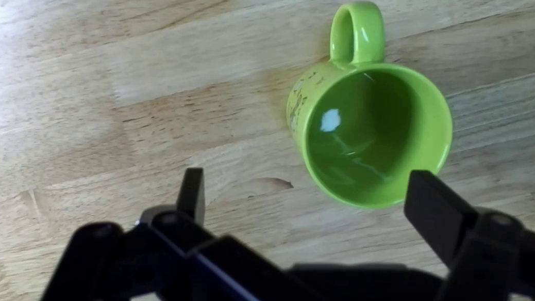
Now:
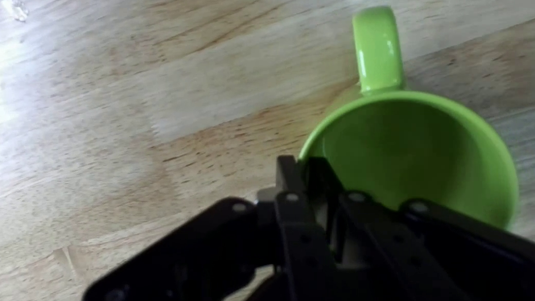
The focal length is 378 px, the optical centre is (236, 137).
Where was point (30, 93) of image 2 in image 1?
[7, 52]
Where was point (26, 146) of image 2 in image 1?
[1, 98]
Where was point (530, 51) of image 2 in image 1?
[422, 57]
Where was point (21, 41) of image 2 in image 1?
[2, 5]
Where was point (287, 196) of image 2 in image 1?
on the gripper
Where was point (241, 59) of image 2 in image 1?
[194, 41]
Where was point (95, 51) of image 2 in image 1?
[68, 21]
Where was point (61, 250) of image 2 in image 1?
[27, 192]
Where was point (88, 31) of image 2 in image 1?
[63, 3]
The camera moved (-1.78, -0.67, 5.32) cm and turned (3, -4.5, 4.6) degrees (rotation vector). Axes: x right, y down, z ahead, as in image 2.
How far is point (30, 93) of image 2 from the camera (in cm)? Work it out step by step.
Same point in image 1: (7, 52)
Lens distortion: small
With the camera's turn undone = (7, 52) rotated by (-3, 4.5, -4.6) degrees = (43, 92)
Parallax in x = 43 - 30 = 13 px
Pixels from centre = 43 - 236 = -193 px
Depth = (focal length * move right - pixels from centre * move ahead) / parallax = (378 * (-1.78) - (-193) * 5.32) / 13 = (-672.84 - (-1026.76)) / 13 = 353.92 / 13 = 27.2 cm
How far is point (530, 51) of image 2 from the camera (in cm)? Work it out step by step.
Same point in image 1: (422, 57)
Lens distortion: small
With the camera's turn undone = (422, 57) rotated by (-3, 4.5, -4.6) degrees = (452, 58)
Parallax in x = 452 - 530 = -78 px
Pixels from centre = 452 - 236 = 216 px
Depth = (focal length * move right - pixels from centre * move ahead) / parallax = (378 * (-1.78) - 216 * 5.32) / (-78) = (-672.84 - 1149.12) / (-78) = -1821.96 / (-78) = 23.4 cm
